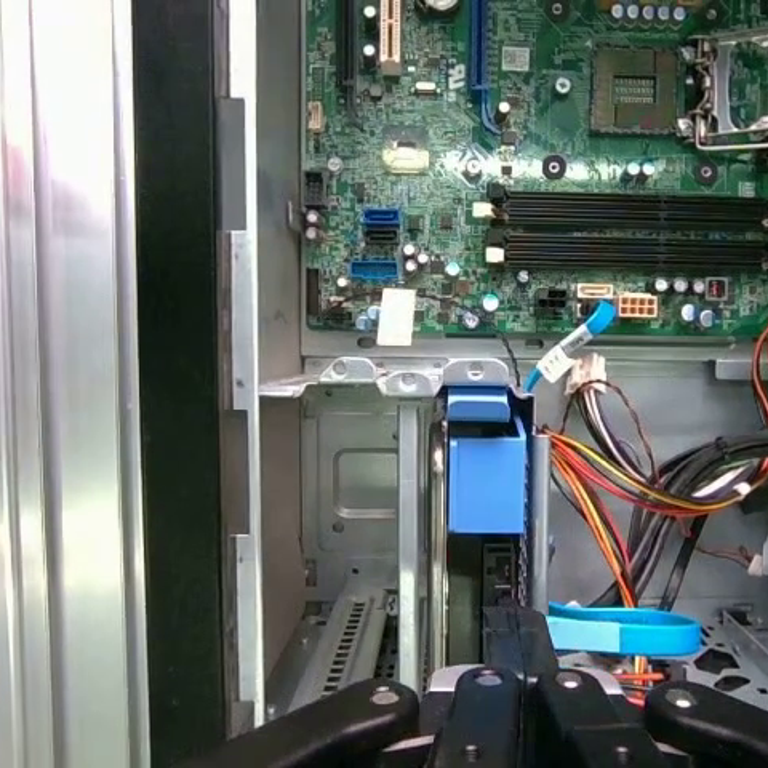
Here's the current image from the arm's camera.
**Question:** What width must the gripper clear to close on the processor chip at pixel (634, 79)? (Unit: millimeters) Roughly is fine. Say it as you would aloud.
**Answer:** Forty millimetres.

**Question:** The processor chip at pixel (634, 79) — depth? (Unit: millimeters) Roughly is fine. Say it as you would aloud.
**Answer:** Three hundred three millimetres.

